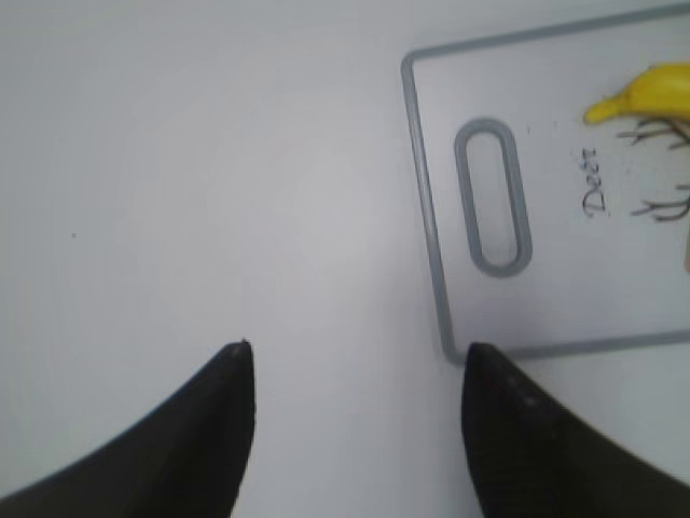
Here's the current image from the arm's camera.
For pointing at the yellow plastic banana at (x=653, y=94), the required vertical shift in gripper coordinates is up.
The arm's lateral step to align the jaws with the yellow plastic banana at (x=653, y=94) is 7.2 inches right.
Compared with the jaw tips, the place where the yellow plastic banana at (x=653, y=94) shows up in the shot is higher.
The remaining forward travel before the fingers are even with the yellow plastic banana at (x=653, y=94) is 9.3 inches.
